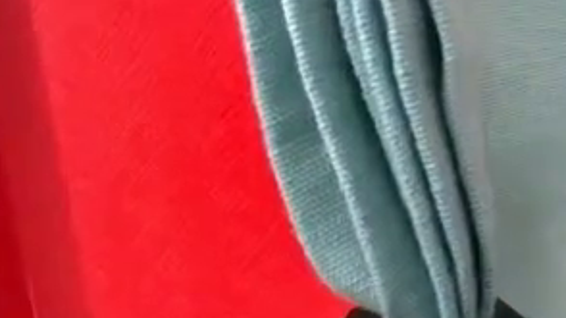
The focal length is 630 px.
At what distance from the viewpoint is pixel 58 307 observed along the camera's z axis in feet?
0.562

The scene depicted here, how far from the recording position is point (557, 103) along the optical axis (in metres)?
0.148

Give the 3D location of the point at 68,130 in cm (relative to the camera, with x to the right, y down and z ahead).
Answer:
(-5.2, -0.7, 16.3)

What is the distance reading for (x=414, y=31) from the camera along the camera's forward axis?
90mm

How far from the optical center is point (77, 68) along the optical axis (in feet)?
0.528

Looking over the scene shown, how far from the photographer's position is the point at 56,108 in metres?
0.163

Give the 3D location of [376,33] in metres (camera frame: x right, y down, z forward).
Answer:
(0.014, -0.018, 0.091)

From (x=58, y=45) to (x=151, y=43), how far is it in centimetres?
2.2

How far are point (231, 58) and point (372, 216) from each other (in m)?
0.077

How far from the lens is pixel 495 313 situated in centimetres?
8.2

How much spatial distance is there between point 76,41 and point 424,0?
99 mm

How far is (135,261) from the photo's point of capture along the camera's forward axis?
16.8cm

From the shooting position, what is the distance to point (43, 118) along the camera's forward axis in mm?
163

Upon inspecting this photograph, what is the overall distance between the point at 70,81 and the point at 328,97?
3.50 inches

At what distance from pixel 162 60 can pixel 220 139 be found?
0.023 metres

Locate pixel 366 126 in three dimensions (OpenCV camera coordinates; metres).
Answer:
(0.013, -0.005, 0.094)

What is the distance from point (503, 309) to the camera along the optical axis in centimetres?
8.4
